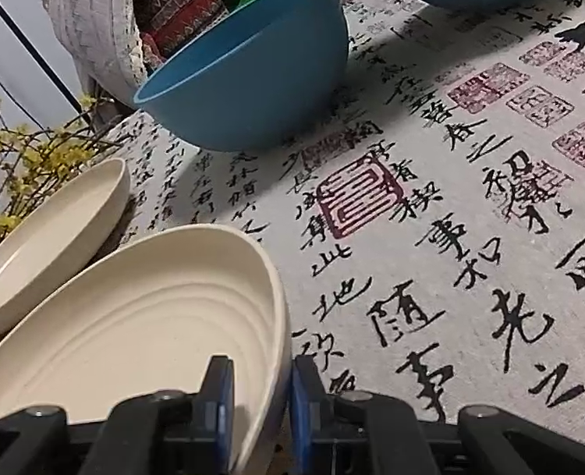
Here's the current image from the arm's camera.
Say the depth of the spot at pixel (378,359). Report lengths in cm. 18 centimetres.
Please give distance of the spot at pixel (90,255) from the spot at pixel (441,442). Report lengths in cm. 34 centimetres.
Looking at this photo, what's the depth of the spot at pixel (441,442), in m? 0.09 metres.
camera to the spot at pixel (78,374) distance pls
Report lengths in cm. 22 centimetres.
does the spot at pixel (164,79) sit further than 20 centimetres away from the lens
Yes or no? Yes.
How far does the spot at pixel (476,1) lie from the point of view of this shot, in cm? 32 centimetres.
